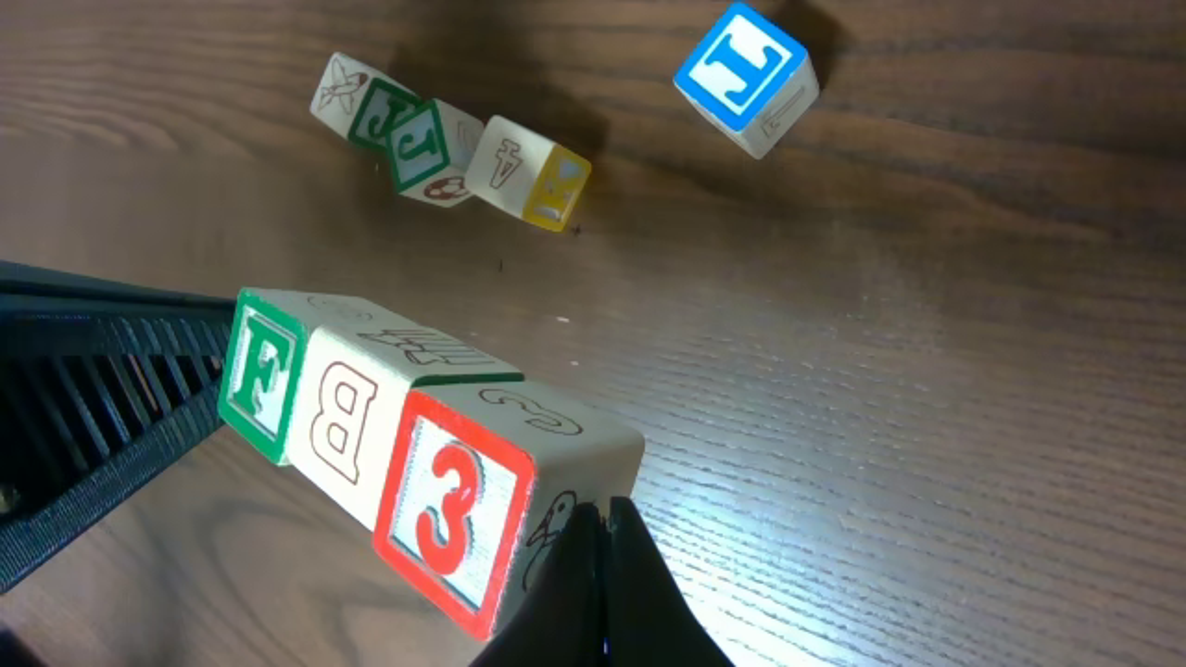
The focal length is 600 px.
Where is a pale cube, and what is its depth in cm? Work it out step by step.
Pixel: (529, 175)
Edges: (476, 152), (577, 198)
Size in the image = sqrt((577 - 476)**2 + (198 - 152)**2) = 111 px
Real size ~ 4.1 cm
Depth = focal length * real size / size in the image = 600 * 4.1 / 111 = 22.2 cm
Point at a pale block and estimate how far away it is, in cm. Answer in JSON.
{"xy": [508, 453], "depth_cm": 8.6}
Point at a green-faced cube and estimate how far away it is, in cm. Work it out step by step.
Pixel: (434, 138)
Edges: (422, 198), (441, 102)
Size in the image = sqrt((441 - 422)**2 + (198 - 102)**2) = 98 px
Real size ~ 3.8 cm
Depth = focal length * real size / size in the image = 600 * 3.8 / 98 = 23.3 cm
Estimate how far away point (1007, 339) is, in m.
0.170
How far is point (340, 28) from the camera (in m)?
0.302
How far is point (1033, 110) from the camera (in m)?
0.168
